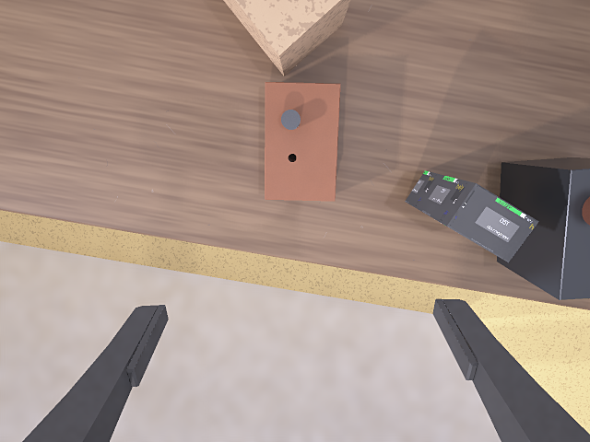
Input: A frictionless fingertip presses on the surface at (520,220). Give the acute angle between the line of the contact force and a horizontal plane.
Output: 90°
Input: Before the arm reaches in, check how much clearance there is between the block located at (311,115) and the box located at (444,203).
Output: 2.4 inches
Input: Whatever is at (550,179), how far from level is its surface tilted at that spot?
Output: 90°
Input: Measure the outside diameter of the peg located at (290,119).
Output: 0.5 inches
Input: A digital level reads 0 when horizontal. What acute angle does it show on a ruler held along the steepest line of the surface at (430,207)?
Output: 90°
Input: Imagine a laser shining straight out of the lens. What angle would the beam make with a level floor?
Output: 78°
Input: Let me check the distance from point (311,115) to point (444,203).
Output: 4.3 inches
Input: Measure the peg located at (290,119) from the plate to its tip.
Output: 0.5 inches
